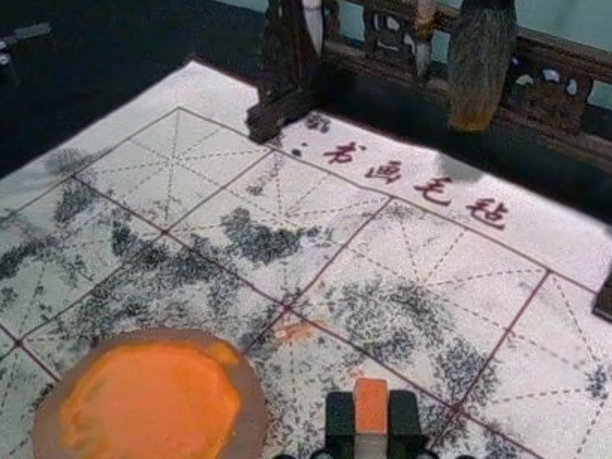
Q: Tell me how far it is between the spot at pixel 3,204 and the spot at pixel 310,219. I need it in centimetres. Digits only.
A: 20.6
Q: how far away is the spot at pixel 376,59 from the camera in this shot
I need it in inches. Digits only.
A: 14.2
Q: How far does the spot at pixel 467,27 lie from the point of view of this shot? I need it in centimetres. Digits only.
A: 26.5
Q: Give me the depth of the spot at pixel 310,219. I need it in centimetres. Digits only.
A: 35.4
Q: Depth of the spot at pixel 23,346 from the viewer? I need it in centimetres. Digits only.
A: 31.1
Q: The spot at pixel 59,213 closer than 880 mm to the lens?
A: yep
